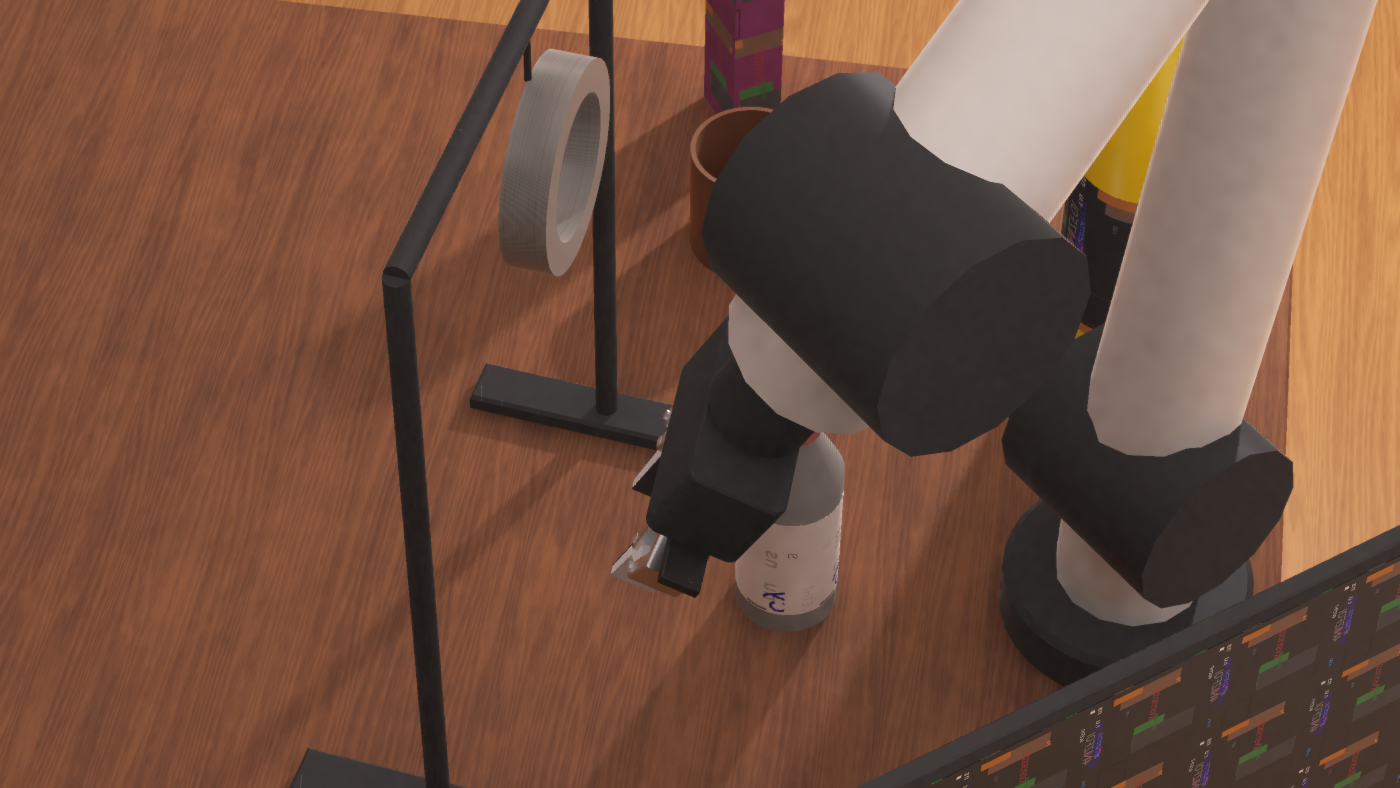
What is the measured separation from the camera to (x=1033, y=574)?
5.885ft

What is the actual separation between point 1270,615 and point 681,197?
0.82m

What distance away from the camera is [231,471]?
1.88m

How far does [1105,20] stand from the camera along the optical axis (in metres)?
1.27

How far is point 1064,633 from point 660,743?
0.747 feet

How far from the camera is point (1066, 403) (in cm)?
170.6

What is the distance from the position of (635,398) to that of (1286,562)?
0.90 m

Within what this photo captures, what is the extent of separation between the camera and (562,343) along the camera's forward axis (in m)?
1.96

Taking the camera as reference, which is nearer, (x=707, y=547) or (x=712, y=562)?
(x=707, y=547)

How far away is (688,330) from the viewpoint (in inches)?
77.37

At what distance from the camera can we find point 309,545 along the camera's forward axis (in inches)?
72.73

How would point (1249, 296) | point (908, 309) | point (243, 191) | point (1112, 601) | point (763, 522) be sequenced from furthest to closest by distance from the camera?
point (243, 191)
point (1112, 601)
point (1249, 296)
point (763, 522)
point (908, 309)

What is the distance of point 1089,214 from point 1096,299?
0.203 ft

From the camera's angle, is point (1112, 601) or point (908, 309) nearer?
point (908, 309)

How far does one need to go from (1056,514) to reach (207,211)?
0.58 meters

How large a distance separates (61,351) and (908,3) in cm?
134.0

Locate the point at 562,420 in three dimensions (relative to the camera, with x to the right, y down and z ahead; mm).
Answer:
(-81, 16, 1902)

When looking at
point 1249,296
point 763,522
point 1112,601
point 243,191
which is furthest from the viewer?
point 243,191

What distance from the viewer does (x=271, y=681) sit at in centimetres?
178.1

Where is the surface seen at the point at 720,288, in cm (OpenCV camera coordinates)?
(1.3, -6.5, 199.0)

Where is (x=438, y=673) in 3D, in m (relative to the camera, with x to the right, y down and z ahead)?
(-0.131, 0.140, 1.625)

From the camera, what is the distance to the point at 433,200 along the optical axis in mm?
1446
